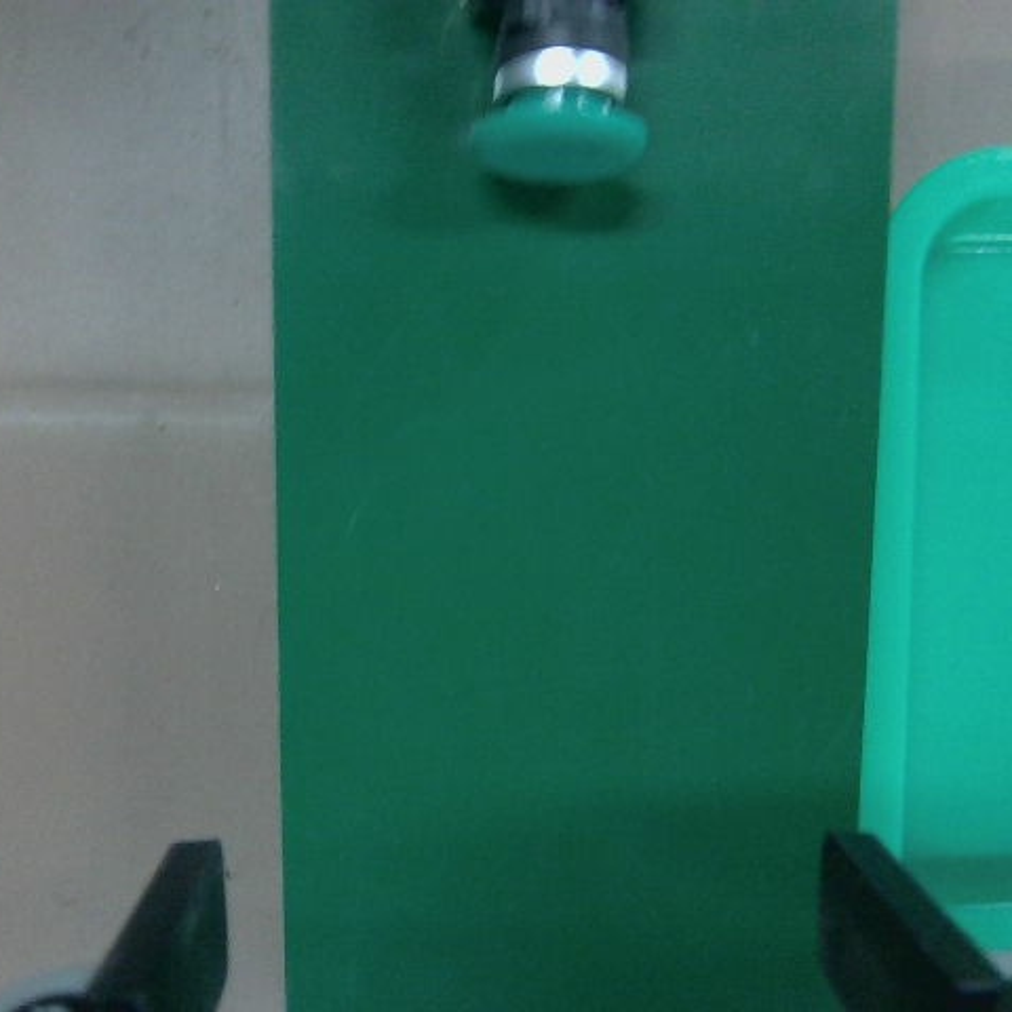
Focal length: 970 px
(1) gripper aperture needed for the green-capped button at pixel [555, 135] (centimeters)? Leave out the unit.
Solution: 2.3
